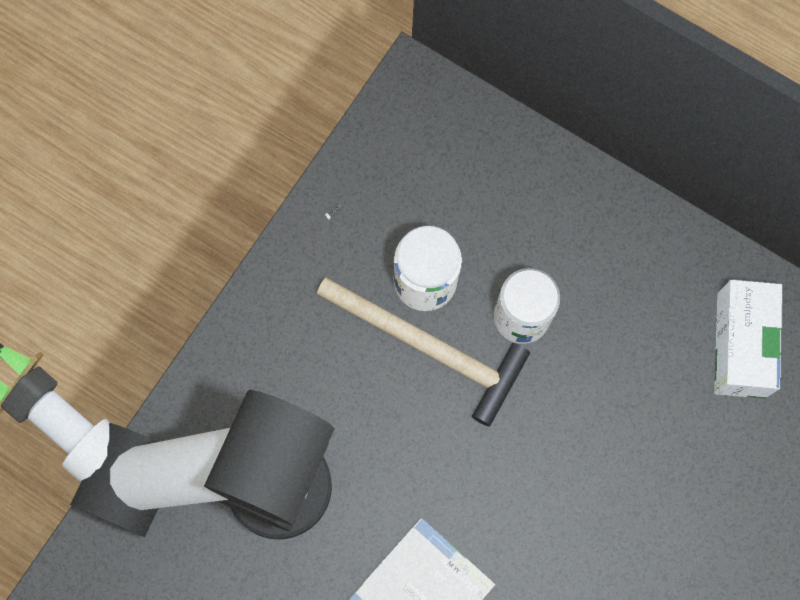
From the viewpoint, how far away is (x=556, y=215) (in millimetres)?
1836

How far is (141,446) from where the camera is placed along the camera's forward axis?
162.8 cm

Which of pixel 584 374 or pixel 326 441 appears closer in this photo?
pixel 326 441

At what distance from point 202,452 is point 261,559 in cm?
29.8

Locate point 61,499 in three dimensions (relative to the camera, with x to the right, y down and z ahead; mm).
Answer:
(-619, 365, 2509)

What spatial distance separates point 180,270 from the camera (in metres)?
2.619

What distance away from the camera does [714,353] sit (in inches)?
70.60

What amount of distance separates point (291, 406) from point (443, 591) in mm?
429

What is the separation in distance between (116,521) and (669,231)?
0.808 m

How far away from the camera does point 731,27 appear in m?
2.761

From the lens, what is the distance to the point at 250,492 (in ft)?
4.514

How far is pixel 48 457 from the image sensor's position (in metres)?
2.527

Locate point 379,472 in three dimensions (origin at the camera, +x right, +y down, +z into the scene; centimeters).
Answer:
(-2.6, 22.0, 174.8)

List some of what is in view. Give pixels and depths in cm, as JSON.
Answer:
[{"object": "jar", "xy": [426, 268], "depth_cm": 168.7}, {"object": "hammer", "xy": [437, 349], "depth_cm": 176.3}]

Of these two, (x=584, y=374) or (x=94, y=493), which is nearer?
(x=94, y=493)

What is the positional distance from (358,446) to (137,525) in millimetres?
296

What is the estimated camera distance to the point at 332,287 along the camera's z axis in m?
1.781

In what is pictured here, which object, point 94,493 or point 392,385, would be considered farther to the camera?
point 392,385
